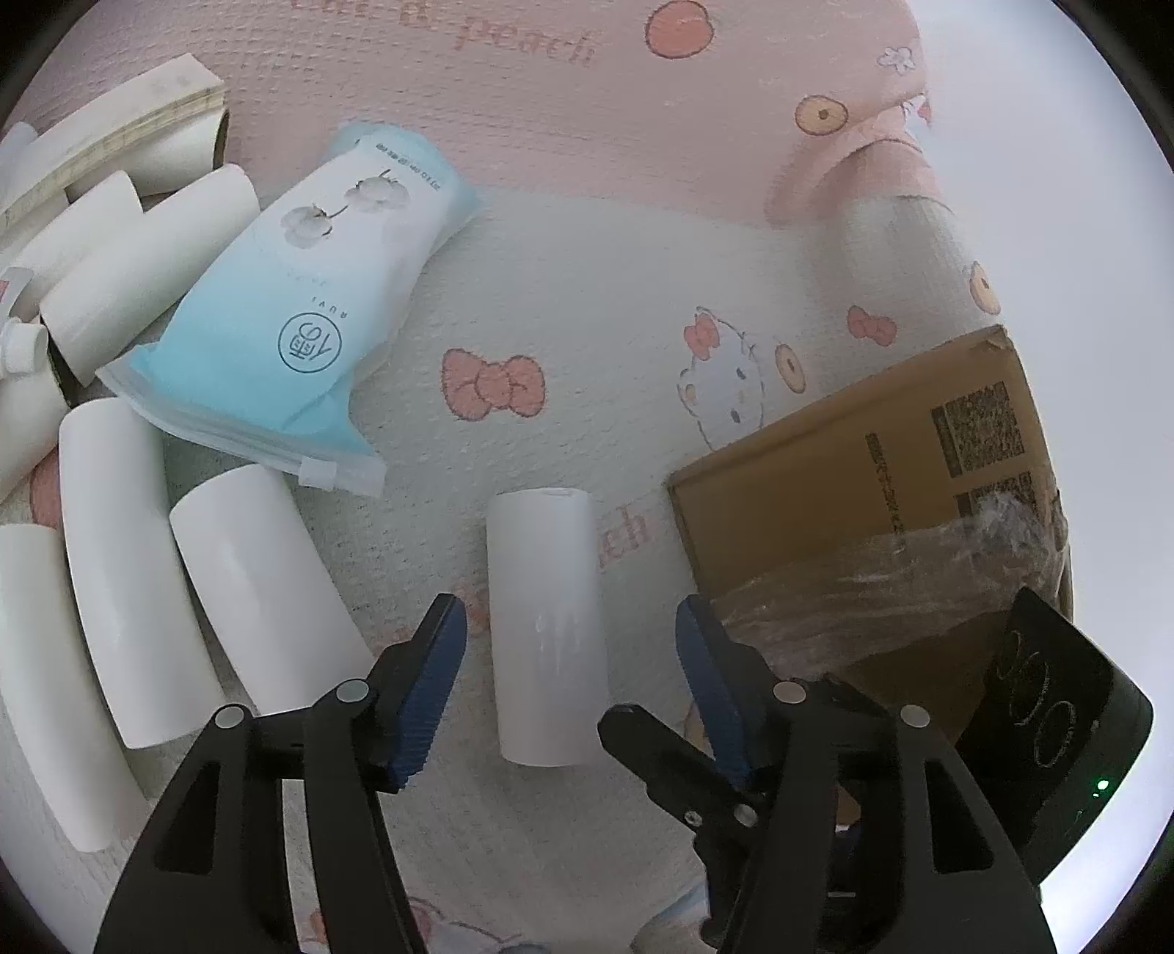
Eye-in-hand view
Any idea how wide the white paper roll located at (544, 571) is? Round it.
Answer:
0.04m
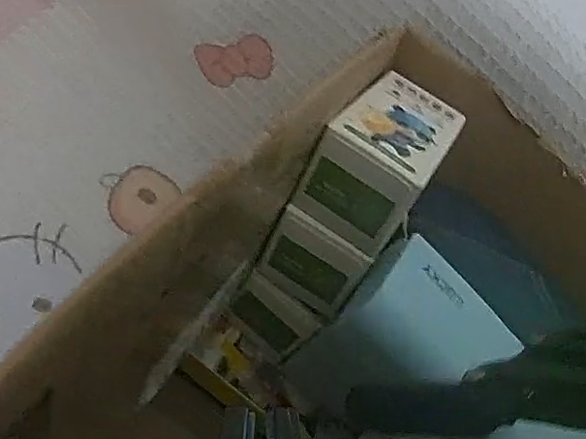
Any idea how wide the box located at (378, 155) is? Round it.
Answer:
0.05m
